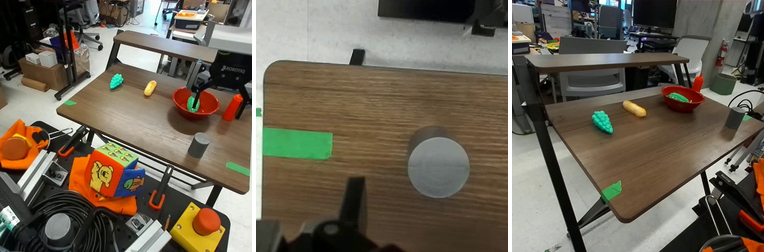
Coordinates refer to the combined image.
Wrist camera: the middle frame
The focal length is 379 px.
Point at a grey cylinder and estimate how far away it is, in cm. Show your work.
Pixel: (438, 167)
Edges: (408, 162), (469, 162)
Size in the image = 469 - 408 = 61 px
True size ~ 4.2 cm
Depth = focal length * true size / size in the image = 379 * 4.2 / 61 = 26.1 cm
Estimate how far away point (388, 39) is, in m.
0.973
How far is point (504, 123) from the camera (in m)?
0.327
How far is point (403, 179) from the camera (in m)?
0.338
